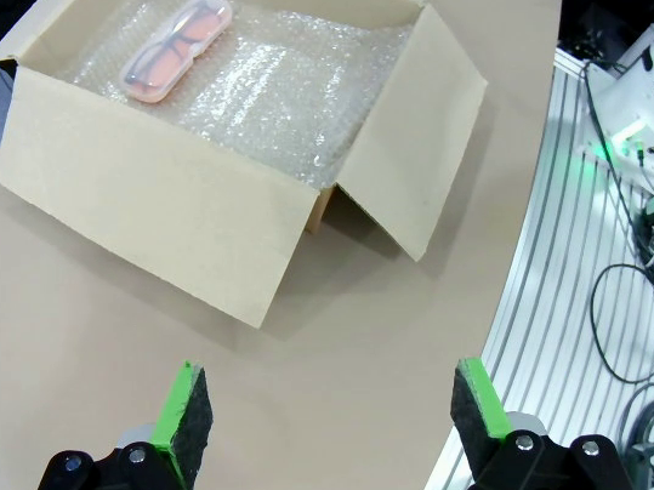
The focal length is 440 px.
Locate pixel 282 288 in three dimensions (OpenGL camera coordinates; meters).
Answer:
(-0.042, -0.040, -0.409)

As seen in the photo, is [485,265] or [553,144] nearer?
[485,265]

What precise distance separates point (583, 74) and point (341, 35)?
1.968ft

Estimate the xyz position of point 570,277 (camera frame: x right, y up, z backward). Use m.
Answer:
(0.380, -0.049, -0.612)

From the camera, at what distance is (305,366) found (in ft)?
1.28

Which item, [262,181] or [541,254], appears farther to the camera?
[541,254]

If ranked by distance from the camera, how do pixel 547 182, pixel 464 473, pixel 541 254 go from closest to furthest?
pixel 464 473, pixel 541 254, pixel 547 182

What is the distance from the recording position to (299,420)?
0.38 metres

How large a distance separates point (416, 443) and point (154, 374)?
25.3 cm

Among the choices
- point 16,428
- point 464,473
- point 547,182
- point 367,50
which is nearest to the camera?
point 16,428

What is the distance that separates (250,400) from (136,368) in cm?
11.1

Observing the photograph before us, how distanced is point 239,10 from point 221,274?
34.5cm

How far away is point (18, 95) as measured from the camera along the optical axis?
0.35 metres

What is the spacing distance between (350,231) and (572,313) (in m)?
0.40

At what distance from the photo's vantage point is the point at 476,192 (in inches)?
18.29

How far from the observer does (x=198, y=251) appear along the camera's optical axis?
0.36m

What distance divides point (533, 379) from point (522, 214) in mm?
251

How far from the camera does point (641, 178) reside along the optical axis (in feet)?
2.21

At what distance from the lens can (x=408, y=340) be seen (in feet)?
1.34

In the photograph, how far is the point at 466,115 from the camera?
43.8 cm

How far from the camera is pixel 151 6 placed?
479 mm

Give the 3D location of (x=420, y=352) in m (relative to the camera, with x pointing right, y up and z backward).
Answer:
(0.090, -0.102, -0.406)

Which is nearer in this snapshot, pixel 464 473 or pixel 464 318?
pixel 464 318
